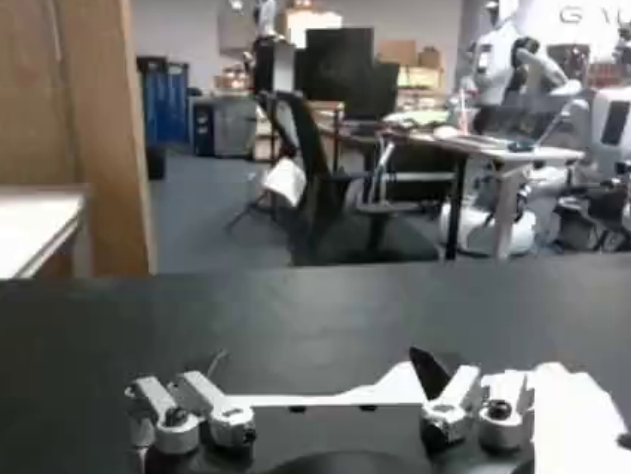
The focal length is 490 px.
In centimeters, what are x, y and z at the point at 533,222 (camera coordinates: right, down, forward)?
(134.1, -9.1, 305.6)

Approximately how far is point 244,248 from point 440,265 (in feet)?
8.581

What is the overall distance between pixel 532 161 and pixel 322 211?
2.386 ft

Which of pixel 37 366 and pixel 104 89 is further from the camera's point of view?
pixel 104 89

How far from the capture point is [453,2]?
6654 mm

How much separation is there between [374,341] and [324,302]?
0.303ft

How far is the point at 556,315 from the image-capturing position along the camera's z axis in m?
0.520

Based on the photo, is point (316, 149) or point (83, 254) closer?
point (83, 254)

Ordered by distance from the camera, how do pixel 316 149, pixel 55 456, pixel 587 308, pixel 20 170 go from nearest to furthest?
pixel 55 456 → pixel 587 308 → pixel 20 170 → pixel 316 149

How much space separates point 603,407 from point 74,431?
368 millimetres

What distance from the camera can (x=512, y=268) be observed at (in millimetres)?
645

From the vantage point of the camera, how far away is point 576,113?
205.9 cm

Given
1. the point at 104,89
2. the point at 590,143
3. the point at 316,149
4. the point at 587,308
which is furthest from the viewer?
the point at 590,143

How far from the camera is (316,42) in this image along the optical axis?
2336mm

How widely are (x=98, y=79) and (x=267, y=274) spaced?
70.3 cm

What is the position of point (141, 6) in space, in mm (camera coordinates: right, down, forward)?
(-2367, -3130, 6586)

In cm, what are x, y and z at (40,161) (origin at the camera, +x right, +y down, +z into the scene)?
(-72.6, -20.0, 126.6)

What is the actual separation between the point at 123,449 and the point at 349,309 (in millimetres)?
266

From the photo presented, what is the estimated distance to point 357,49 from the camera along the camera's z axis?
2.310 m

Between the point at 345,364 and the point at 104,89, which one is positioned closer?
the point at 345,364

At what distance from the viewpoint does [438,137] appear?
206.9 centimetres

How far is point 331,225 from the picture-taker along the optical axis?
1.689 metres

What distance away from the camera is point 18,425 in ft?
1.101
